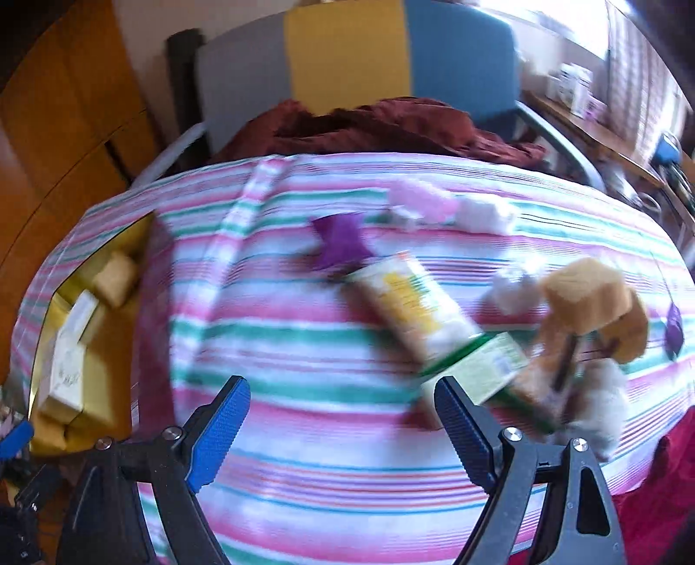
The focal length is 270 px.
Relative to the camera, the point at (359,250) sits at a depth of 0.224 metres.
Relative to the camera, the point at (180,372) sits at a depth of 0.204 metres.
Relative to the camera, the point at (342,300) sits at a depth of 0.219 metres.
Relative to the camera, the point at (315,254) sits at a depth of 0.250 metres.
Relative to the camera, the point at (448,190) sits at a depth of 0.290 metres.
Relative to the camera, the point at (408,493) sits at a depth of 0.135 metres.
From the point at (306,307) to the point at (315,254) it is 0.059 metres.
